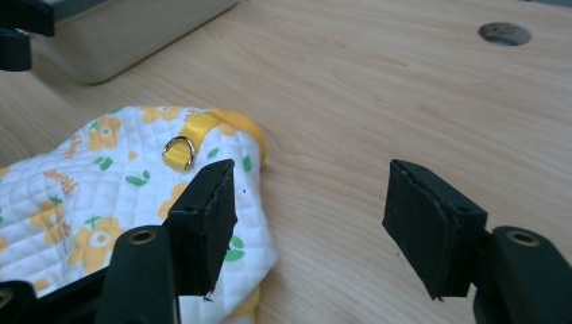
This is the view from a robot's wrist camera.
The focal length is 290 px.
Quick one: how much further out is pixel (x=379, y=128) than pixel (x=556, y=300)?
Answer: 0.195 m
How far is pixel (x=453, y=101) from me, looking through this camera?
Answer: 0.256 m
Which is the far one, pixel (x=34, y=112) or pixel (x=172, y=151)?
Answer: pixel (x=34, y=112)
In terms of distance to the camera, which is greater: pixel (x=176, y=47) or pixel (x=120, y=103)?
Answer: pixel (x=176, y=47)
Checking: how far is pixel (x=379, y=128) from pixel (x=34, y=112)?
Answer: 0.355 m
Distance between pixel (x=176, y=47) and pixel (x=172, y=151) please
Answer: 0.241 m
